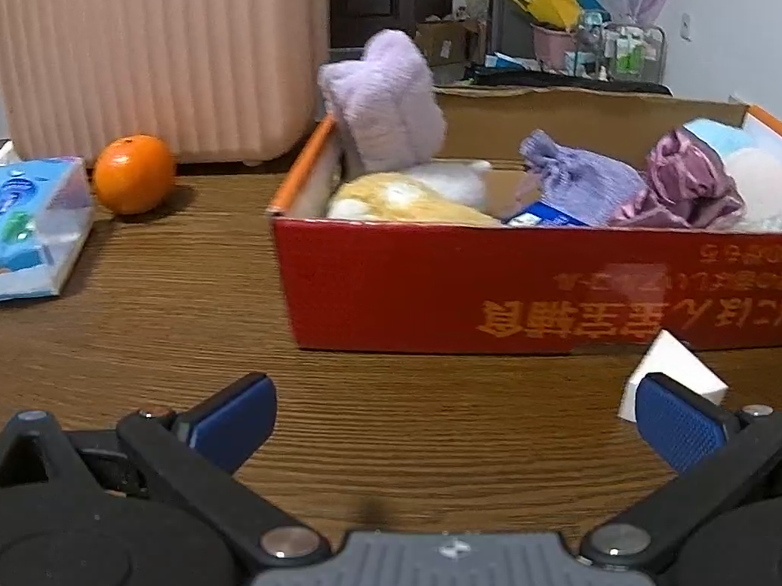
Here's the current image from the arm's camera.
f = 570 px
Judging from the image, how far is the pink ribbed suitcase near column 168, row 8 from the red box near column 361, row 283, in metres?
I get 0.290 m.

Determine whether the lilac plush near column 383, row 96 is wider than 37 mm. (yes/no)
yes

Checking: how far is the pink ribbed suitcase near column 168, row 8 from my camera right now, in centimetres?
Maybe 35.9 cm.

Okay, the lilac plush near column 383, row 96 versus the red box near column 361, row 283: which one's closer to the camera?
That would be the red box.

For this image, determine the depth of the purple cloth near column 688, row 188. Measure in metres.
Approximately 0.256 m.

